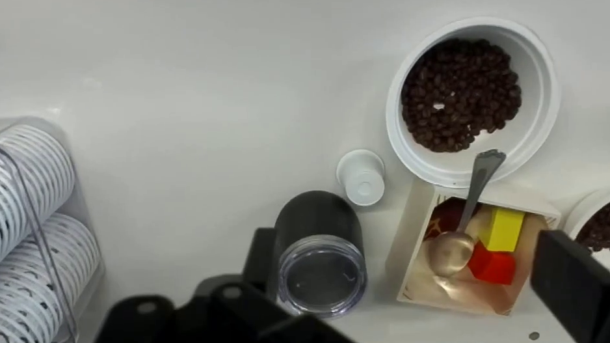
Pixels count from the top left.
What's the distance to the spot at 45,105 from the camera position? Use a full sentence.

In this image, the depth of the spot at 45,105 is roughly 46.1 centimetres.

Locate the wooden box with one point.

405,249

Locate a spoon with one point.

451,251

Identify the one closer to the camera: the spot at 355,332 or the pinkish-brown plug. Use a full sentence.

No pinkish-brown plug in view, so I can't say.

